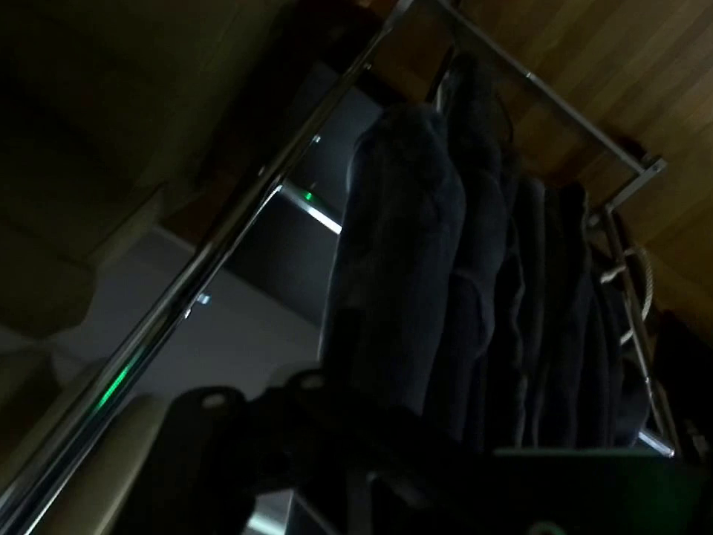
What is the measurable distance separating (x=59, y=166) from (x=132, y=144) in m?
0.143

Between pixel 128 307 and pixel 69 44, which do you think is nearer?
pixel 69 44

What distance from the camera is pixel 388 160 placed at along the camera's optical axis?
430mm

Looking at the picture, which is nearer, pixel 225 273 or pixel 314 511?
pixel 314 511

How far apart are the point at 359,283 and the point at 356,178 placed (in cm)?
13.3

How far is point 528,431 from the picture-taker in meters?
0.567

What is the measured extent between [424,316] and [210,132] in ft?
3.637

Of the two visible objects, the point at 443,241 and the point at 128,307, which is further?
the point at 128,307

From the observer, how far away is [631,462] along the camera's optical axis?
0.090 metres

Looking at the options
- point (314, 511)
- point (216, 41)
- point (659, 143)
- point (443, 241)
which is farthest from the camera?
point (659, 143)

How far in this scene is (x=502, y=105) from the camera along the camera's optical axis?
1359 millimetres

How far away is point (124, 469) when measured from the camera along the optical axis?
1.038 m

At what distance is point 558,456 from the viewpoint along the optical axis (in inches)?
3.69

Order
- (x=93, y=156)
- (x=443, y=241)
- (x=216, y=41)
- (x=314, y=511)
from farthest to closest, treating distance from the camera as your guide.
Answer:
(x=93, y=156), (x=216, y=41), (x=443, y=241), (x=314, y=511)

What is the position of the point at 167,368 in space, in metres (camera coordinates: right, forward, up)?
(-0.499, 1.503, -0.270)

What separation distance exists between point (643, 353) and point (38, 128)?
1.229m

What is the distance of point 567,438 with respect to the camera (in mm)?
589

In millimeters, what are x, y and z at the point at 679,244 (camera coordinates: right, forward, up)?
(938, 1504, 68)

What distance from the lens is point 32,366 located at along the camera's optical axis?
3.639 feet

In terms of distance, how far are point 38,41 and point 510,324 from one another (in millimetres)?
985

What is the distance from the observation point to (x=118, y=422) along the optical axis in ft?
3.651

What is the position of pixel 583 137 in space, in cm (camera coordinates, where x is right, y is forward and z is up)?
(58.7, 136.4, 33.6)

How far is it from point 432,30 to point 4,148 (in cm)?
92.4
